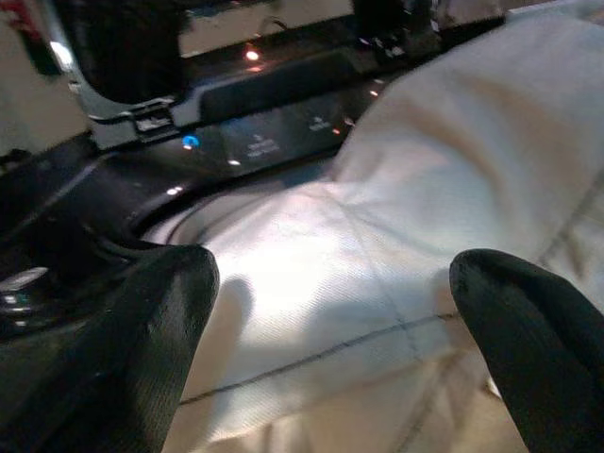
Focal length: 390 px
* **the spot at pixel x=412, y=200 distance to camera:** 14.3 cm
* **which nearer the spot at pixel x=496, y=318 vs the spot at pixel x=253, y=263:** The spot at pixel x=496, y=318
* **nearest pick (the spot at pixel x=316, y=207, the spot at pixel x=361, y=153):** The spot at pixel x=316, y=207
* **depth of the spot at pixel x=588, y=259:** 11.0 cm
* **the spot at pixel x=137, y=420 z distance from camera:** 6.2 cm
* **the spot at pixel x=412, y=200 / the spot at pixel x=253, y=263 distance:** 6.3 cm
